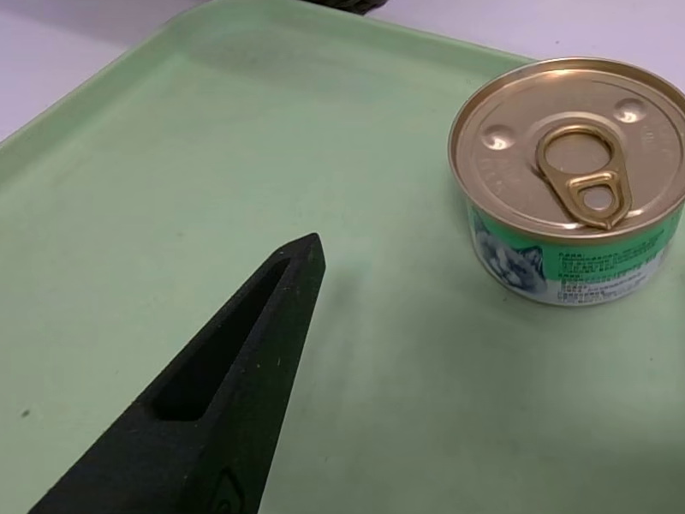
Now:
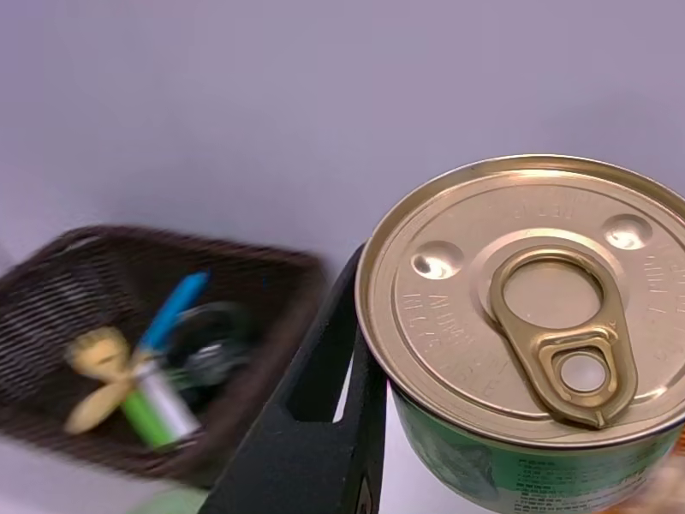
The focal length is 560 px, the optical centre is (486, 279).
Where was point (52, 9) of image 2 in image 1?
out of view
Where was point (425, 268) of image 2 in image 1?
moved
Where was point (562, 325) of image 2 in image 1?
moved
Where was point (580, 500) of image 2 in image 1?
on the gripper
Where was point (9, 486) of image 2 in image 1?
[8, 1]
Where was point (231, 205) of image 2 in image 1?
out of view
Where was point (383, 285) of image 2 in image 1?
moved
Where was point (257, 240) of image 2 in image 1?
out of view
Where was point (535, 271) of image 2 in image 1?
moved
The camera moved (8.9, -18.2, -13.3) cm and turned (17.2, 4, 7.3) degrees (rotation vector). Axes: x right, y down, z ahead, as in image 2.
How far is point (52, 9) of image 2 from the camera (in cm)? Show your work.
In image 1: out of view, so can't triangulate
Depth by eye ≈ 39.6 cm
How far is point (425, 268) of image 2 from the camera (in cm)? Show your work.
In image 1: it moved, so can't triangulate
Depth by eye ≈ 10.7 cm
